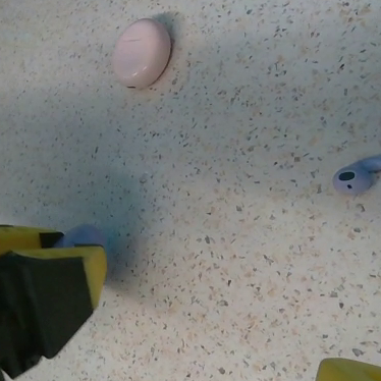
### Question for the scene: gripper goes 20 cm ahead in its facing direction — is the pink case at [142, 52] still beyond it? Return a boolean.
true

